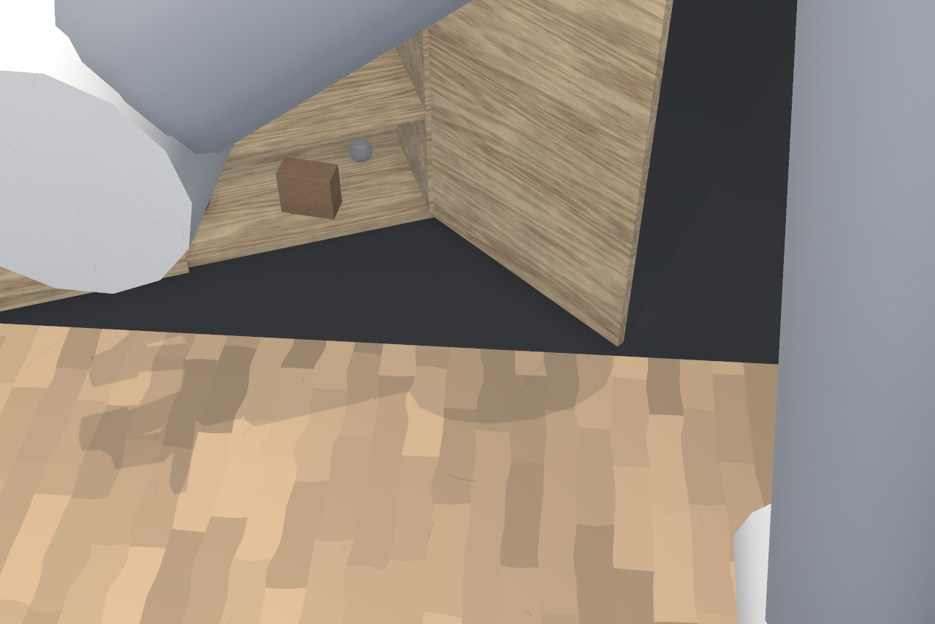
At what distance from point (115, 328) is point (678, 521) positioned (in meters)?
1.239

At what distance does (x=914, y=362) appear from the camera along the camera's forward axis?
11.17 inches

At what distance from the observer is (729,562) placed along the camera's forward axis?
2.136 ft

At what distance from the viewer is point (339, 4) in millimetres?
271

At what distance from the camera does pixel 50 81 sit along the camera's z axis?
314 millimetres

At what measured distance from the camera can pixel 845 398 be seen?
0.305 m

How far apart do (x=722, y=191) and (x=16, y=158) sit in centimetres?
170.4

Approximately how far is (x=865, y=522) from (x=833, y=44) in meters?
0.162

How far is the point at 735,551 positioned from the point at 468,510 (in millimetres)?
225

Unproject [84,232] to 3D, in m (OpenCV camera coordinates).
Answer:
(-0.122, -0.025, 0.355)

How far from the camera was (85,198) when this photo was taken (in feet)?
1.130

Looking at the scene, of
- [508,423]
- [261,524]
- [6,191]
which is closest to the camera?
[6,191]

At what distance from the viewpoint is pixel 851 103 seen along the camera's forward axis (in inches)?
9.60

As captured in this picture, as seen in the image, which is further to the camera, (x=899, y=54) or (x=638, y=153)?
(x=638, y=153)

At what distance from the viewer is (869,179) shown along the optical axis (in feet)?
0.826

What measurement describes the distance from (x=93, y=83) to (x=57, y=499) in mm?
432

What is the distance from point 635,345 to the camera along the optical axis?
1683mm

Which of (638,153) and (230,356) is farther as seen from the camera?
(638,153)

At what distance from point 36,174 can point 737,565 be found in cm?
32.1

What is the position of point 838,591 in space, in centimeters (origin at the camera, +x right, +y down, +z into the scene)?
(12.3, 9.3, 37.1)

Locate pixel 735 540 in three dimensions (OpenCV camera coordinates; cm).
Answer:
(11.7, 10.0, 48.9)

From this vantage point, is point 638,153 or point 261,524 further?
point 638,153

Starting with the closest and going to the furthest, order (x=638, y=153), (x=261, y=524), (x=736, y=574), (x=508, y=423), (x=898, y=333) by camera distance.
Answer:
(x=898, y=333) < (x=736, y=574) < (x=261, y=524) < (x=508, y=423) < (x=638, y=153)
